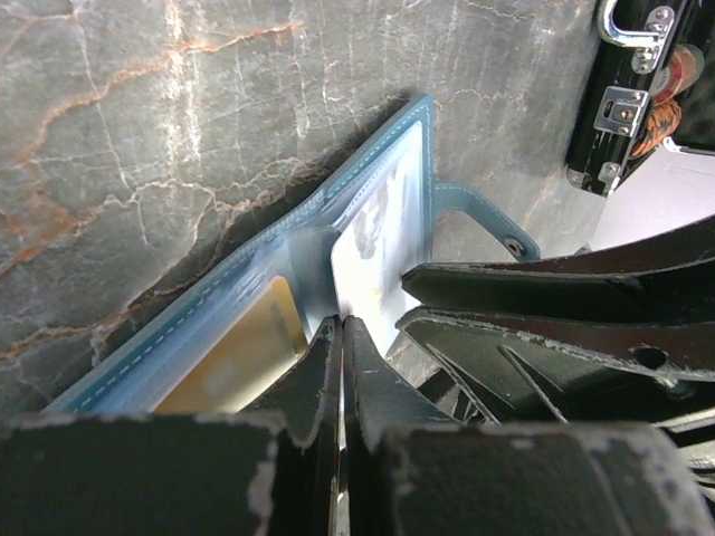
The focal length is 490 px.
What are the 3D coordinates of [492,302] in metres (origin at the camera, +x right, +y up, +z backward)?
(0.053, -0.014, -0.193)

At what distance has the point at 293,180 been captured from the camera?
5.12 inches

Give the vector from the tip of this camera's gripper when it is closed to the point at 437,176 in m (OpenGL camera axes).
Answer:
(0.037, 0.056, -0.049)

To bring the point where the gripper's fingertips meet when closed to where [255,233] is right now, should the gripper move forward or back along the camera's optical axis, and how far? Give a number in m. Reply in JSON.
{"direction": "back", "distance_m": 0.024}

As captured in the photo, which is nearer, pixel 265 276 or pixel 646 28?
pixel 265 276

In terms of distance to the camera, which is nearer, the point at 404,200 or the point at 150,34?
the point at 150,34

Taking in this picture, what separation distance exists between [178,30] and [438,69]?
102 mm

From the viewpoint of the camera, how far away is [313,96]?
0.12 m

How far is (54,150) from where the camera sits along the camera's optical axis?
0.08 m

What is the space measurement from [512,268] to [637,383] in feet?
0.19

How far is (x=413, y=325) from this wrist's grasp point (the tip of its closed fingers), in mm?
33

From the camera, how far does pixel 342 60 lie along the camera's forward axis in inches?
5.02

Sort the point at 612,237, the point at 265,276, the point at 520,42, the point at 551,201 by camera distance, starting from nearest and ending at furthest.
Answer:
1. the point at 265,276
2. the point at 520,42
3. the point at 551,201
4. the point at 612,237

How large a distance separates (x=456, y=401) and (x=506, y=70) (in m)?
0.24

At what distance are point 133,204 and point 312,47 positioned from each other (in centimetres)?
5.8

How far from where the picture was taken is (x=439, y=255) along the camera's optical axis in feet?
0.76

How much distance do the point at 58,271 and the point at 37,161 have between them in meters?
0.02

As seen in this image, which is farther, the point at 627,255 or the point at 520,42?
the point at 520,42

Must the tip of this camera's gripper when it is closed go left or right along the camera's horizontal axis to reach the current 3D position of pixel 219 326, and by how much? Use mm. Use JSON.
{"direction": "left", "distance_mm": 27}

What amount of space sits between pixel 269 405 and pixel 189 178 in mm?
53

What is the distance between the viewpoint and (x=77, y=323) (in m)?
0.10

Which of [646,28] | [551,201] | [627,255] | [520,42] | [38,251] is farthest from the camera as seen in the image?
[551,201]

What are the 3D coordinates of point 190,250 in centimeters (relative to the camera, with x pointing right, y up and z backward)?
(-3.9, 0.4, -11.1)

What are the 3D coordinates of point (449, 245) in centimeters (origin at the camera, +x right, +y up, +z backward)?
(4.5, 1.1, -23.6)

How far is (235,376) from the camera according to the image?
121mm

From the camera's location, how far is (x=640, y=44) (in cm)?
28.2

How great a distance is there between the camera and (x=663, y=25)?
279mm
